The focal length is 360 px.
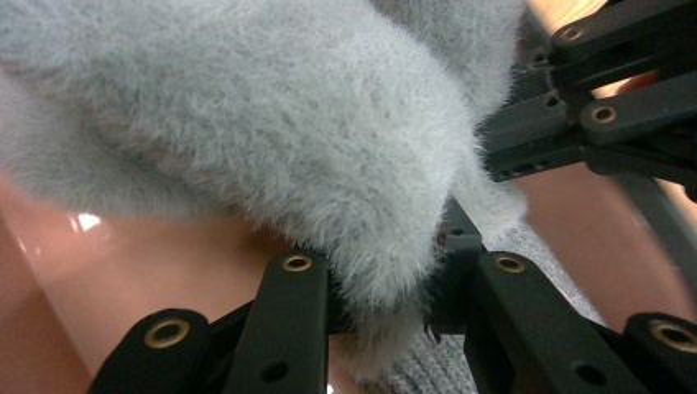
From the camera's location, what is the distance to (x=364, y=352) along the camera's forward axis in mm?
85

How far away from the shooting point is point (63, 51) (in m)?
0.073

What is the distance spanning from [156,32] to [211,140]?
0.025m

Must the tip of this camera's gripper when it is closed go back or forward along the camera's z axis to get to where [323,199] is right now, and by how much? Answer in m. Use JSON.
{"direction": "back", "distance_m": 0.032}

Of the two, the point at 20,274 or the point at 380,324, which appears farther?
the point at 20,274

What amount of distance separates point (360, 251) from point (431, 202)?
0.020 meters

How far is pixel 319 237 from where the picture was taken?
0.082m

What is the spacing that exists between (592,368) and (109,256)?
6.33 inches

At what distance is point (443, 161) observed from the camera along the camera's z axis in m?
0.086

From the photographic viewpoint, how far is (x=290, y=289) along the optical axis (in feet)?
0.218

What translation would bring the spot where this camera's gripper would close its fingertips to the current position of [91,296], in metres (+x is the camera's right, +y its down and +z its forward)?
(-0.110, 0.031, 0.024)

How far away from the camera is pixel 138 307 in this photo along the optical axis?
141 millimetres

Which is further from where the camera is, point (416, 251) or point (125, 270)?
point (125, 270)

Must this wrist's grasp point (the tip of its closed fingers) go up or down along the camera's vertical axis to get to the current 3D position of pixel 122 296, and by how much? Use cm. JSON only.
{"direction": "down", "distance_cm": 3.2}

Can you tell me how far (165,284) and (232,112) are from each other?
0.328 feet

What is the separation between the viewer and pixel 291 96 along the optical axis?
0.258 ft

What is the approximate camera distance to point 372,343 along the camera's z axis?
0.084m

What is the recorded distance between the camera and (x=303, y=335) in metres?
0.055

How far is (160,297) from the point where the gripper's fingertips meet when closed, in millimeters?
97

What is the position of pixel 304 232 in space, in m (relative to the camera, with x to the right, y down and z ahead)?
(-0.010, 0.008, 0.082)

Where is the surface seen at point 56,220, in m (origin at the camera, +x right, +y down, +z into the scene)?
(-0.116, 0.009, 0.141)

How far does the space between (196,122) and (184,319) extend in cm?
4.2

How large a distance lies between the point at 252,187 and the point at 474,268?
0.053 m

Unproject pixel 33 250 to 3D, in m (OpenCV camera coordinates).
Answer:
(-0.121, 0.020, 0.136)

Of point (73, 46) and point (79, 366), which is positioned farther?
point (79, 366)
